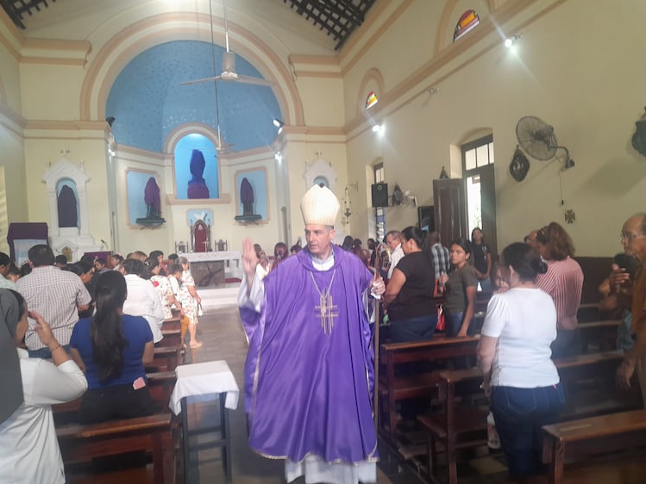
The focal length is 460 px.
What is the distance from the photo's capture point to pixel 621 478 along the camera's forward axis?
2144mm

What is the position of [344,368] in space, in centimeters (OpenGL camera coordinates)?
(13, -77, -281)

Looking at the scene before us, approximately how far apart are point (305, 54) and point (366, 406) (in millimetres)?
13711

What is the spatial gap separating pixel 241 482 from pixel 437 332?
297 centimetres

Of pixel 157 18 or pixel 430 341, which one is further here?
pixel 157 18

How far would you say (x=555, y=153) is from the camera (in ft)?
20.7

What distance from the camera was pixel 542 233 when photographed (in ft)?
11.1

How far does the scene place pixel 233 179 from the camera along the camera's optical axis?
59.5ft

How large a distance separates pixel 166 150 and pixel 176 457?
15513 millimetres

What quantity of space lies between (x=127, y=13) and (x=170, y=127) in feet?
15.1

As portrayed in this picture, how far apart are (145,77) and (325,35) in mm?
6071

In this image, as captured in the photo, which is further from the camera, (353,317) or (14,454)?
(353,317)

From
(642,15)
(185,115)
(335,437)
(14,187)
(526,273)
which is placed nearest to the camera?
(526,273)

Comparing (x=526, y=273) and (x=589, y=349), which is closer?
(x=526, y=273)

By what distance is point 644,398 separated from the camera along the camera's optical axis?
3.22 m

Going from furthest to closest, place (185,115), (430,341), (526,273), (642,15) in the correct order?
(185,115), (642,15), (430,341), (526,273)

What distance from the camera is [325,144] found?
14.8 m

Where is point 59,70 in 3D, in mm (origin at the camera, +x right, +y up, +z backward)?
(-7207, 4715, -12741)

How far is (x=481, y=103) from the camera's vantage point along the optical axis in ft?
26.3

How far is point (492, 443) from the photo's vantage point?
2.60 m

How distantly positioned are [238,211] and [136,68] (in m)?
5.98

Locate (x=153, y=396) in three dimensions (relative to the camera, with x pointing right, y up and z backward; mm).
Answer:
(-1206, -1099, -3305)

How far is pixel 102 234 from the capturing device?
13.1 m
